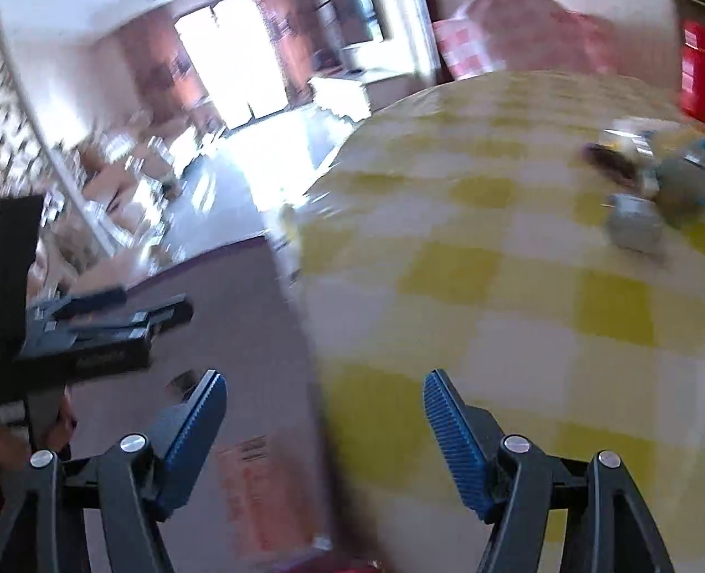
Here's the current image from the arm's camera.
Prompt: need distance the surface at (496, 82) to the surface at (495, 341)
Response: 0.714m.

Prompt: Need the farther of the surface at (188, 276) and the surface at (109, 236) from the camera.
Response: The surface at (109, 236).

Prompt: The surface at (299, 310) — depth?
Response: 0.227m.

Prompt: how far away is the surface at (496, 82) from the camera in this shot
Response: 0.623m.

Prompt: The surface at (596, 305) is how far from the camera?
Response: 0.166m.

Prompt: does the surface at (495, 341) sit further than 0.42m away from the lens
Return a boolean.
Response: False

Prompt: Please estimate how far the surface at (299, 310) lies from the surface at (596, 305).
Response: 0.193m.

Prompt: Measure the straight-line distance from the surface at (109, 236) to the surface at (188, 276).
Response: 1.679m.

